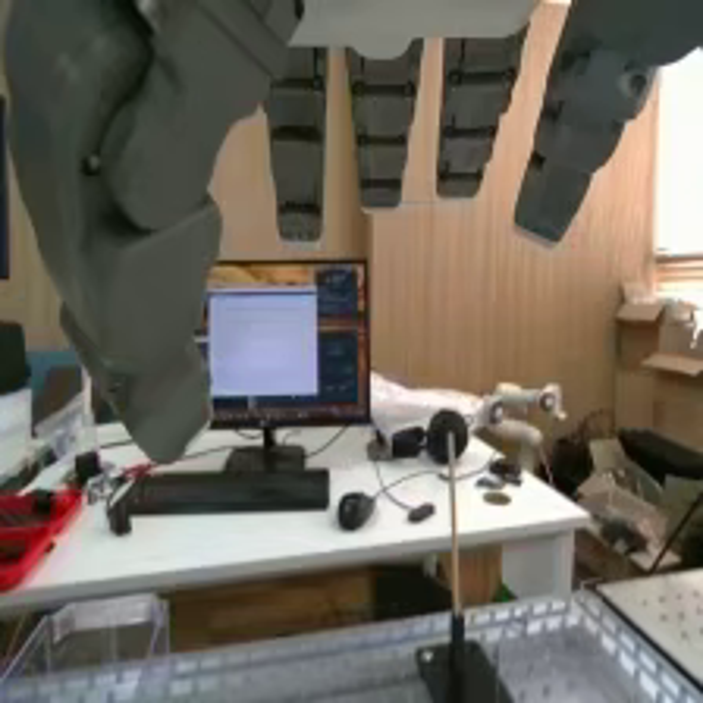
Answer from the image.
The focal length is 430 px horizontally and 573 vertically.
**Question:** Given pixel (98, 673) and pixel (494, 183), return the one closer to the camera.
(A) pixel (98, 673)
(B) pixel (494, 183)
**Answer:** A

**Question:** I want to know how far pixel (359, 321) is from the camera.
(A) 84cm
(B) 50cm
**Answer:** A

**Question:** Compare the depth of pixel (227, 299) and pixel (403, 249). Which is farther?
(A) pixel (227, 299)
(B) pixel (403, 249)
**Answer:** B

